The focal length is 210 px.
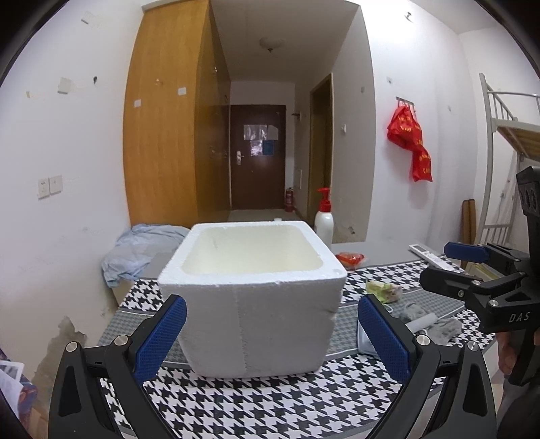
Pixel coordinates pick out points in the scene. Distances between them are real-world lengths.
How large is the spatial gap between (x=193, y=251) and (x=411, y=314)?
374mm

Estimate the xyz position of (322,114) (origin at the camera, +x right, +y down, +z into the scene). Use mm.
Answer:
(693, -1661, 2455)

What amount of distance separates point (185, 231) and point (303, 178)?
2279mm

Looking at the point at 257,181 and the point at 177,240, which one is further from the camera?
the point at 257,181

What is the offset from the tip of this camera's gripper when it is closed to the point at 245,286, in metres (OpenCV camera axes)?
(-0.022, 0.008, 0.041)

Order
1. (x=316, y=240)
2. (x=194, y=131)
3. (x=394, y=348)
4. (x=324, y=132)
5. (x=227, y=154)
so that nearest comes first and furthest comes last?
(x=394, y=348) → (x=316, y=240) → (x=194, y=131) → (x=324, y=132) → (x=227, y=154)

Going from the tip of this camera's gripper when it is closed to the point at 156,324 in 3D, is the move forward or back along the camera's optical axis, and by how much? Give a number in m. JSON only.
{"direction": "back", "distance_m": 0.053}

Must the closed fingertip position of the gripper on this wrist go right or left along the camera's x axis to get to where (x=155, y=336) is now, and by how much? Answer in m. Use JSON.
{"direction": "left", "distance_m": 0.050}

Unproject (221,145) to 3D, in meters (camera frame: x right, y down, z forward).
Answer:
(-0.687, -1.241, 2.621)

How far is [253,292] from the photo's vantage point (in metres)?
0.174

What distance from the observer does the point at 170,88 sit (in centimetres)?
105.6

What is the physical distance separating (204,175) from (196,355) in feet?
5.295

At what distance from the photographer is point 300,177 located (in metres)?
3.357

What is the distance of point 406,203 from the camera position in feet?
4.718

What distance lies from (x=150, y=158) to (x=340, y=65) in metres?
1.947

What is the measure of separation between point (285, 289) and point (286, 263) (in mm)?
162

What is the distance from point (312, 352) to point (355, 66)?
2.010 metres

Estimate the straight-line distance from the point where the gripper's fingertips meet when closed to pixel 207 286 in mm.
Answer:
66

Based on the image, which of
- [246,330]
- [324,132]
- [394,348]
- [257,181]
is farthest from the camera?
[257,181]

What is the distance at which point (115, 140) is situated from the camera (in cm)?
104.3

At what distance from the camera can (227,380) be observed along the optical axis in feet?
0.737

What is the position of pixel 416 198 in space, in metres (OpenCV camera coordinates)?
(1.230, -0.311, 1.431)

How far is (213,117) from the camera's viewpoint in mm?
1860

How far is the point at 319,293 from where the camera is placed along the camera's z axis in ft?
0.605

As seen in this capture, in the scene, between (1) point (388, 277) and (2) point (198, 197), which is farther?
(2) point (198, 197)

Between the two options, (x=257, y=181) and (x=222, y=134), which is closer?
(x=222, y=134)

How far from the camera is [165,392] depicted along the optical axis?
188 mm
